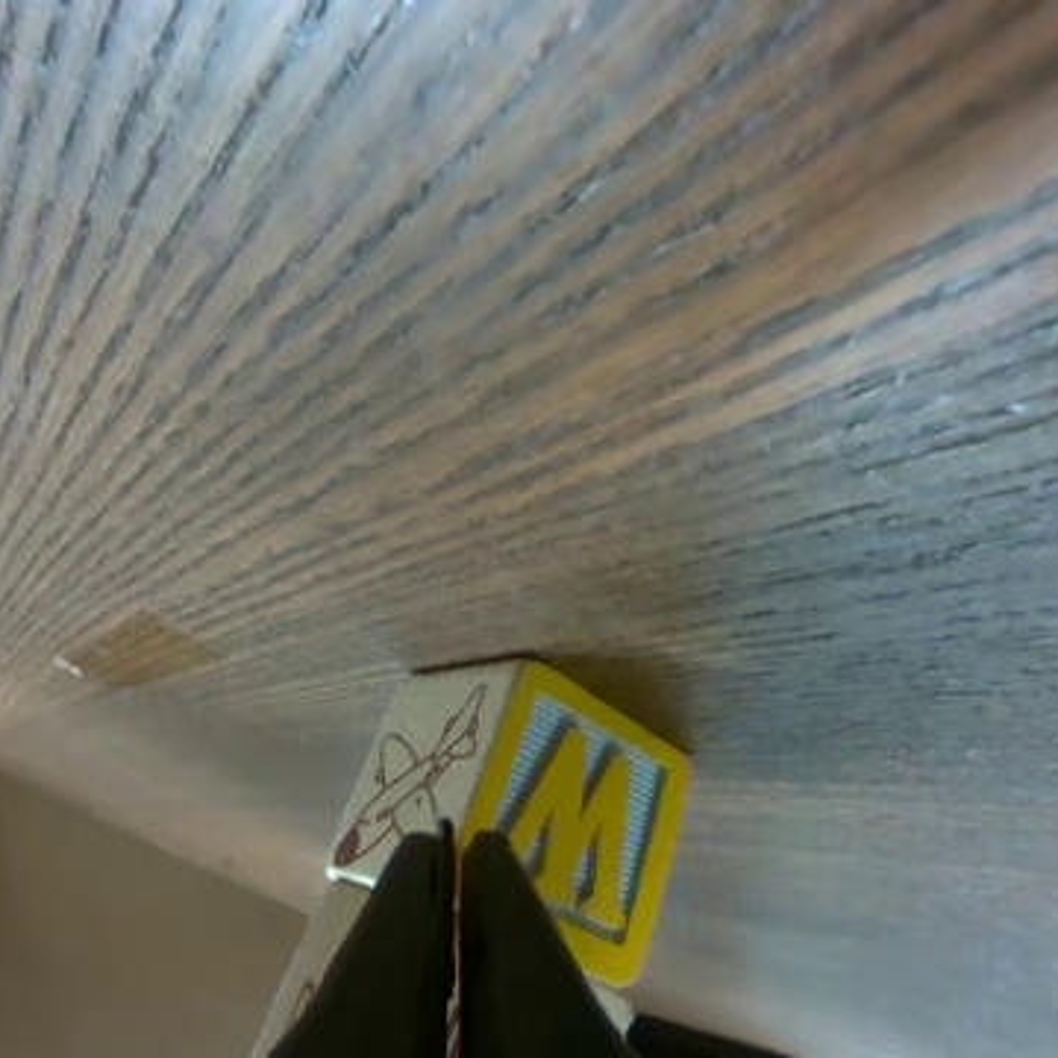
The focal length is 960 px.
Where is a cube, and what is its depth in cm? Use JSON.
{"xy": [506, 753], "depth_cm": 11.0}
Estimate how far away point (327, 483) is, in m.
0.096
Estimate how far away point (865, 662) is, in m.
0.087
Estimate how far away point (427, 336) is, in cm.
6.9
